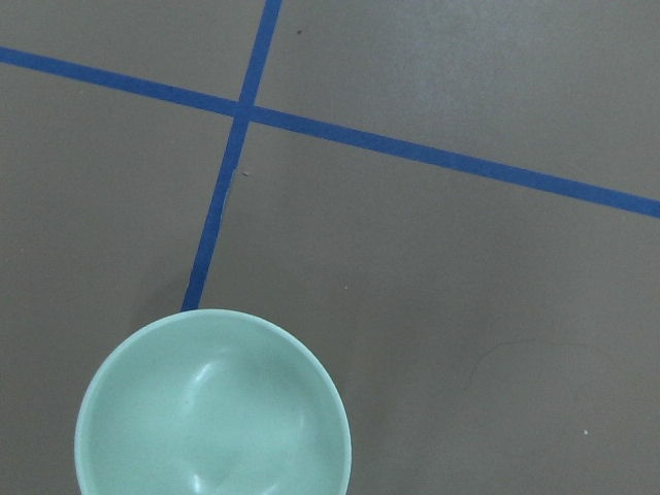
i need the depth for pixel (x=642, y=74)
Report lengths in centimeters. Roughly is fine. 29 centimeters or so.
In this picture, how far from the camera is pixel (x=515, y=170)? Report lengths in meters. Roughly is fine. Roughly 0.29 meters from the viewpoint.
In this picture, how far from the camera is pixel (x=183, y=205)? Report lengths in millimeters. It's roughly 297 millimeters from the lens.
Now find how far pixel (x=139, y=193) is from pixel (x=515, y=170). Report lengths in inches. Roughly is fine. I get 9 inches.
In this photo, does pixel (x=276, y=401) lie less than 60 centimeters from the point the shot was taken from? Yes.
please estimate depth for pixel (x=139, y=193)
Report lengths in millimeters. Maybe 299 millimeters.
